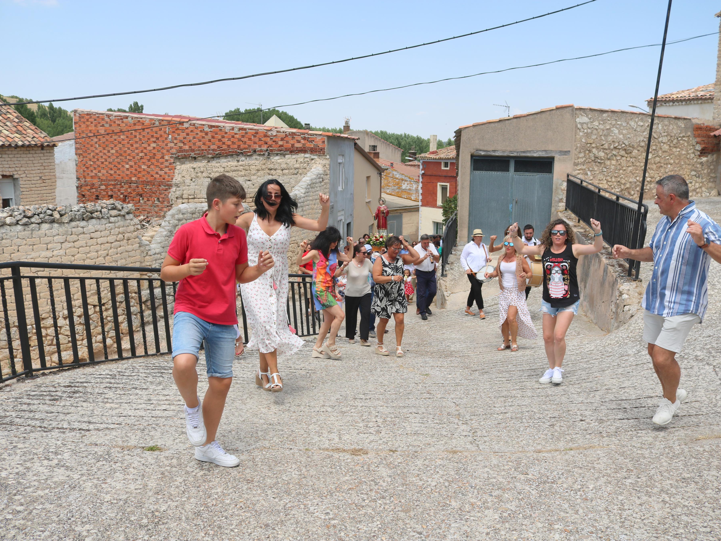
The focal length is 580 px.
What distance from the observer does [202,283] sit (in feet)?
11.0

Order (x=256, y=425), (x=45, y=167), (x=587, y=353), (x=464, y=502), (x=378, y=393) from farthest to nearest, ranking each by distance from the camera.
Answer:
(x=45, y=167), (x=587, y=353), (x=378, y=393), (x=256, y=425), (x=464, y=502)

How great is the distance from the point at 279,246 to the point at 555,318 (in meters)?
2.93

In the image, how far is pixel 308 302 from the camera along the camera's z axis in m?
9.89

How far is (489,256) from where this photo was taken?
14391 millimetres

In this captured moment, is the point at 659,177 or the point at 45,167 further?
the point at 45,167

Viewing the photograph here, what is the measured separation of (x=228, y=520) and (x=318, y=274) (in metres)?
4.46

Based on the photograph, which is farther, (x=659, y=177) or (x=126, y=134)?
(x=126, y=134)

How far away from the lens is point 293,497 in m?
3.09

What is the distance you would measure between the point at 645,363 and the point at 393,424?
2985 mm

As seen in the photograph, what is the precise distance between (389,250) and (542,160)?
987 cm

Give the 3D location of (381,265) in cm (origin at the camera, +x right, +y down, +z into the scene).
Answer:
(29, -7, 765)

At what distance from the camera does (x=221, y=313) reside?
338 centimetres

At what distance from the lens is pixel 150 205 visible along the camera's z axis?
22550mm

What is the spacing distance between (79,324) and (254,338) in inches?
380

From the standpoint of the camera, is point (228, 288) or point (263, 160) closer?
point (228, 288)

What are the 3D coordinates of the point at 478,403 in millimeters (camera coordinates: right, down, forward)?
(1034, 1160, 5025)

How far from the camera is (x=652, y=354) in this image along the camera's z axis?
4.15m

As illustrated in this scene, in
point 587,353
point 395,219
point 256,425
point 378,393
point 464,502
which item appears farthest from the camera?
point 395,219

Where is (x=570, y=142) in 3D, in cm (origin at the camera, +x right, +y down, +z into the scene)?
(565, -346, 1545)

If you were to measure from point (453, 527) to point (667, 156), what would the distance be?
17.7m

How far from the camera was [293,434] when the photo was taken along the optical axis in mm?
4075

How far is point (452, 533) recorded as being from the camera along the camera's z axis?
108 inches
